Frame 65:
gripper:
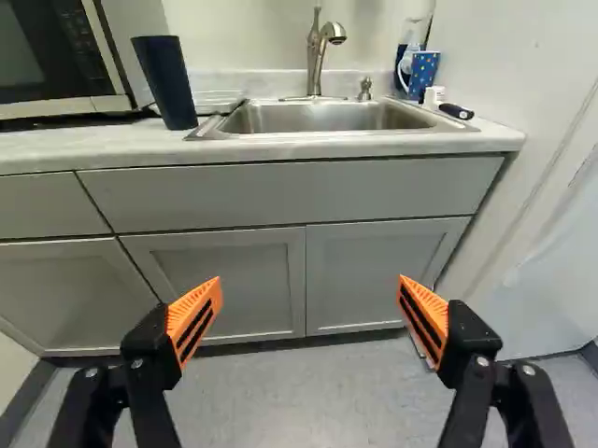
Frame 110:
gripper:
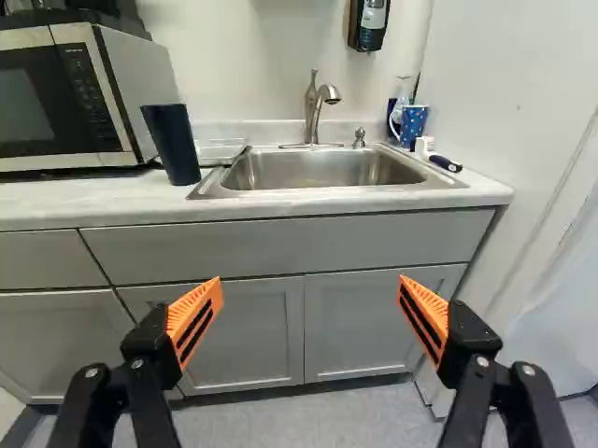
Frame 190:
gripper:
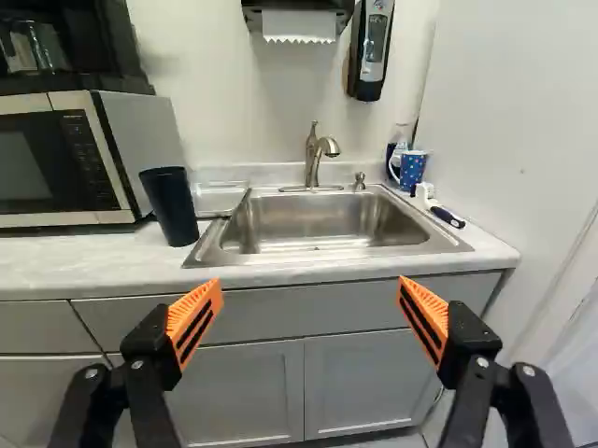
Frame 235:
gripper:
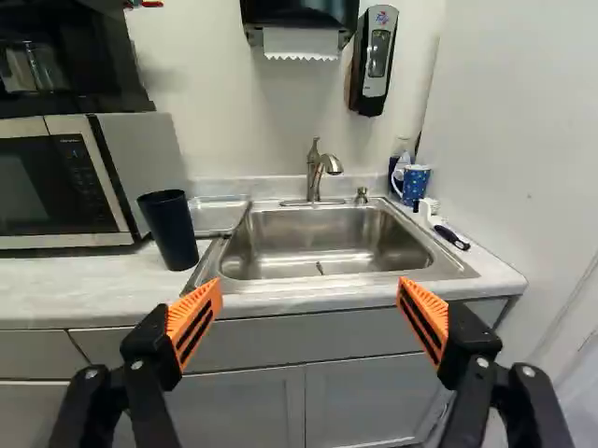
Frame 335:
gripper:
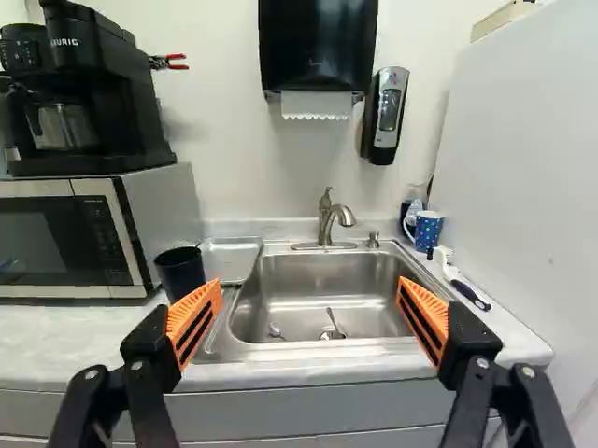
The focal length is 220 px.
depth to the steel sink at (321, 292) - 88.2 cm.
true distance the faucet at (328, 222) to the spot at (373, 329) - 40.3 cm.
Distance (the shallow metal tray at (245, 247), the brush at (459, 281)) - 71.8 cm.
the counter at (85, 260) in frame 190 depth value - 47.9 cm.
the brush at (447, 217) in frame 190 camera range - 62.1 cm.
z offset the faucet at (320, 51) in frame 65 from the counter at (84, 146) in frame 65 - 26.2 cm.
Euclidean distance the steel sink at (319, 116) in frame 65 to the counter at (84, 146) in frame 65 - 68.4 cm.
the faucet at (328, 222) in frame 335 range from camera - 79.9 cm.
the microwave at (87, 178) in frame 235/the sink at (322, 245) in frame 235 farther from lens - The sink.
